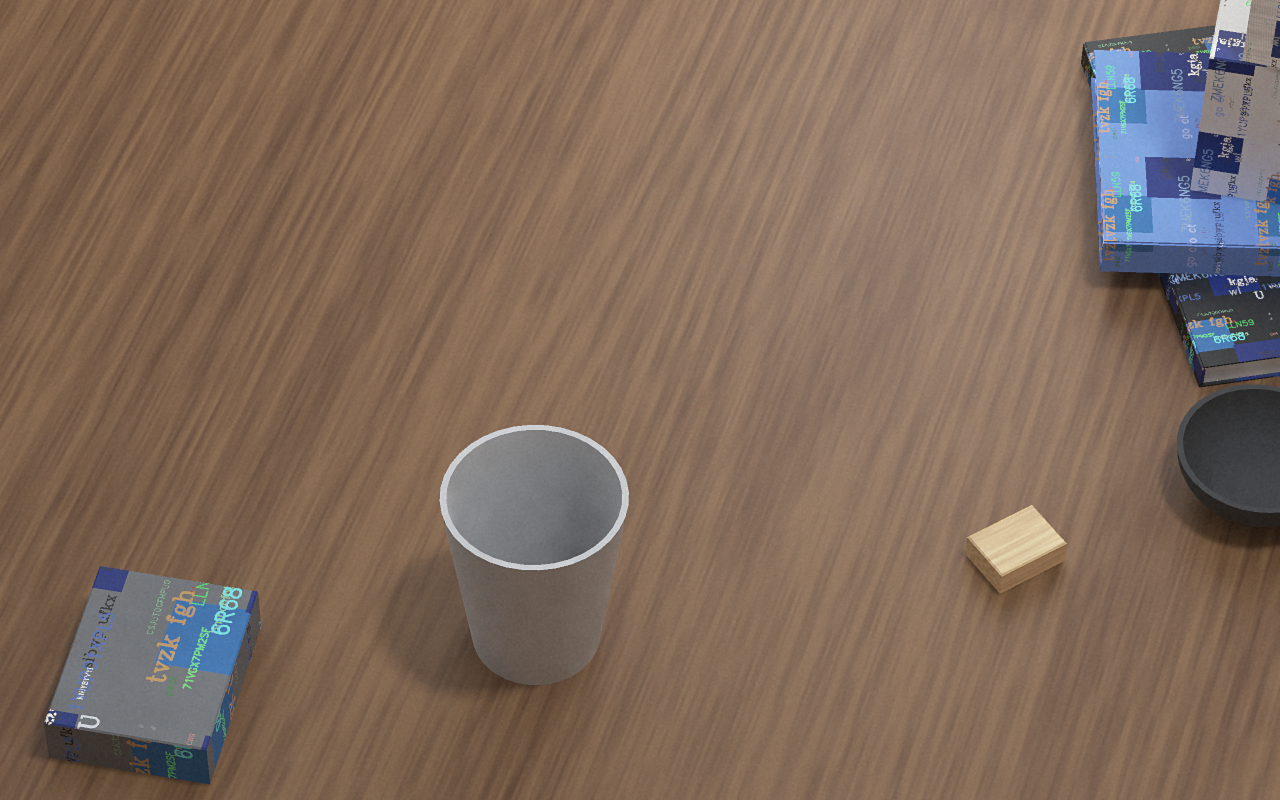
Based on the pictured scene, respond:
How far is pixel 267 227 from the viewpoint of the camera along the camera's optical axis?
229.9 cm

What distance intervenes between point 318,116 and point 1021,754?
53.9cm

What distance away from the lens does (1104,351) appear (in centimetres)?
224.8

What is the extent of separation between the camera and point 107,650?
208.3 cm

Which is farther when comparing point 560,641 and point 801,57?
point 801,57

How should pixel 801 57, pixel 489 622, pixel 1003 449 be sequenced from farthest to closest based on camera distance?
pixel 801 57 > pixel 1003 449 > pixel 489 622

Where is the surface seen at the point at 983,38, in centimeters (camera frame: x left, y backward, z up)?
(-18.4, -239.4, 19.3)

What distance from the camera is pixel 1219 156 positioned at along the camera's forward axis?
2248 mm

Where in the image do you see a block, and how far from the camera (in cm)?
[1016,549], 214.4 cm

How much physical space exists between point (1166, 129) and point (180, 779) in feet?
2.036

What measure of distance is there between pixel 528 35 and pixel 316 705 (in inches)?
18.03

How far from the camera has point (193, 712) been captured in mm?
2059

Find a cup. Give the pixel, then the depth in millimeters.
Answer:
(535, 522), 2115 millimeters

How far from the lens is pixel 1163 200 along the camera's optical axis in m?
2.266

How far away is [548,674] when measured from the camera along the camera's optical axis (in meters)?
2.100

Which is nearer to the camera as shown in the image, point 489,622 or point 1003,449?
point 489,622

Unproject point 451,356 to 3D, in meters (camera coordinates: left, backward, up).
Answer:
(0.094, -2.242, 0.022)

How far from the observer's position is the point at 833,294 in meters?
2.271

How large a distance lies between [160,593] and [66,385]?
16.7 cm
